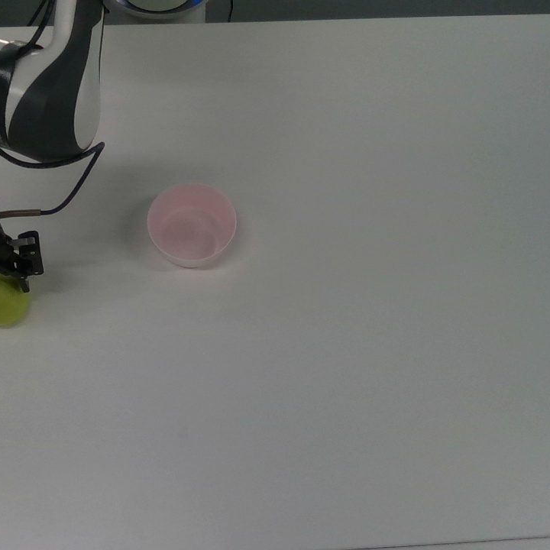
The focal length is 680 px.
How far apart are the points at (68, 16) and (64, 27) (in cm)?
1.0
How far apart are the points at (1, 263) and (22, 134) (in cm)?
21.4
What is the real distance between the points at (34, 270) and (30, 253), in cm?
4.1
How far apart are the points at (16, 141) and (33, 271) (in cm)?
22.5
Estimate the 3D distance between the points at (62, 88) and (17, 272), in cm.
28.2
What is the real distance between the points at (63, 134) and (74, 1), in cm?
11.7
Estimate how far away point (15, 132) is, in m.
0.610
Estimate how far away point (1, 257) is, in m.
0.768
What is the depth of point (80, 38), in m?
0.609
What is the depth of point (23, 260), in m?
0.820
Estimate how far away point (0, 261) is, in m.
0.777
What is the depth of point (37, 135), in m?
0.603
